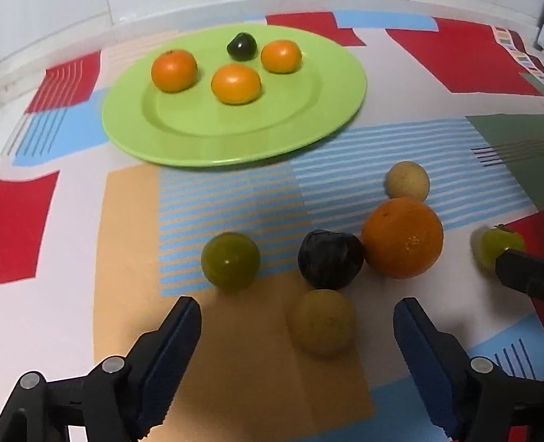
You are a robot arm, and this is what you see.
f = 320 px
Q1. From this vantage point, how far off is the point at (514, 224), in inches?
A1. 6.5 in

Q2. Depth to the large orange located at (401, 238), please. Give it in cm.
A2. 13.0 cm

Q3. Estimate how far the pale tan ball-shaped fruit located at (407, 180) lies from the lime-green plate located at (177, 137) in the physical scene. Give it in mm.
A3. 149 mm

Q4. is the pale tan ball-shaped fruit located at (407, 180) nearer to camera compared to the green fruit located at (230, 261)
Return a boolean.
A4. false

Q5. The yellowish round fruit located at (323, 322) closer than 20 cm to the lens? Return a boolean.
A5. true

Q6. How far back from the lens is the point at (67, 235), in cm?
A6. 17.6 cm

